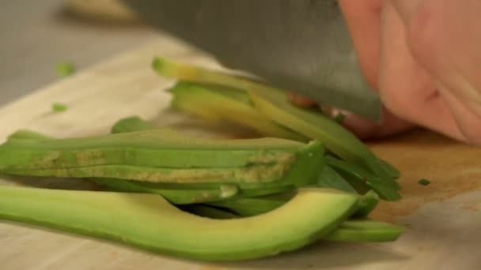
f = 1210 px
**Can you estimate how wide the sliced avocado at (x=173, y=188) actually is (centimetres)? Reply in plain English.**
roughly 2.4 cm

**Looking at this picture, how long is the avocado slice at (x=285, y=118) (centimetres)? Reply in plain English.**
Looks like 8.6 cm.

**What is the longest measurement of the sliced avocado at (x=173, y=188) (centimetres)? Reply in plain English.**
I'd guess 8.4 cm.

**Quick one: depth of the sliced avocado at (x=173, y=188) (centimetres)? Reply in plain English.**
The depth is 33.7 cm.

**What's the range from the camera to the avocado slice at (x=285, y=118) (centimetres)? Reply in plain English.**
The avocado slice at (x=285, y=118) sits about 39.0 cm away.

